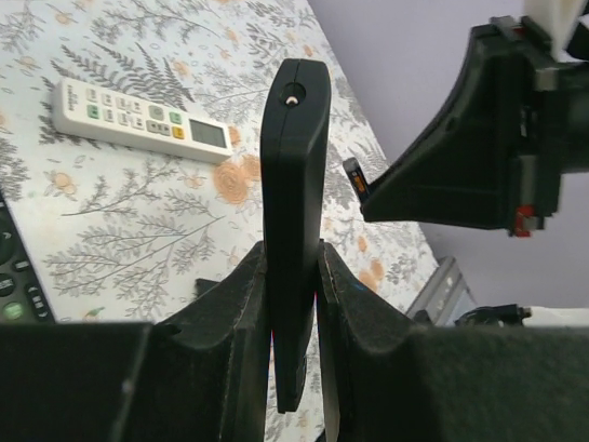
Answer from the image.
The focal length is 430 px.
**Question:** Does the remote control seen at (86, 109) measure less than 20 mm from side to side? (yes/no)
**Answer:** No.

